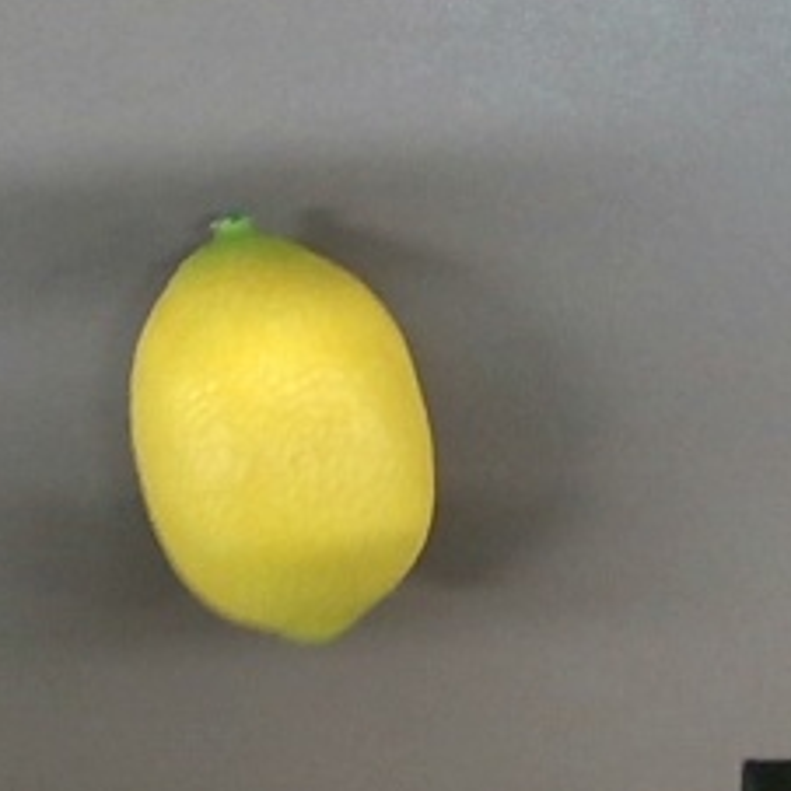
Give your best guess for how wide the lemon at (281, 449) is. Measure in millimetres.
67 millimetres
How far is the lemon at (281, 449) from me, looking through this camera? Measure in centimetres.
26.5 centimetres
